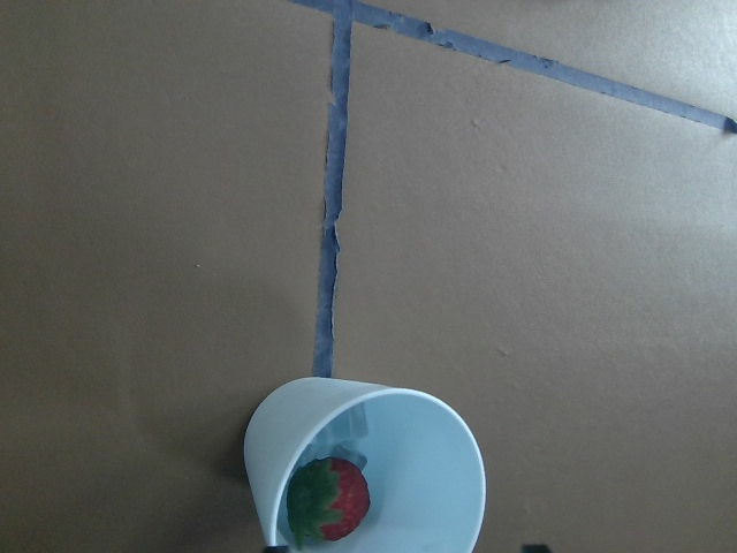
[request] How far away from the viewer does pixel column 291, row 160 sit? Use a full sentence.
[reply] Pixel column 291, row 160 has a depth from the camera of 0.242m.
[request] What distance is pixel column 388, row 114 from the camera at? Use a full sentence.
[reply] Pixel column 388, row 114 lies at roughly 0.263m from the camera.
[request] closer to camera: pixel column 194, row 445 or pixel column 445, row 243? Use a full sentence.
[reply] Between pixel column 194, row 445 and pixel column 445, row 243, the one that comes first in depth is pixel column 194, row 445.
